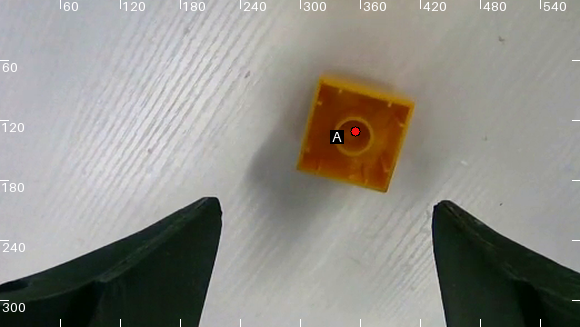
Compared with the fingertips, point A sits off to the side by 11 mm right.
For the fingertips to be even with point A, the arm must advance 15 mm.
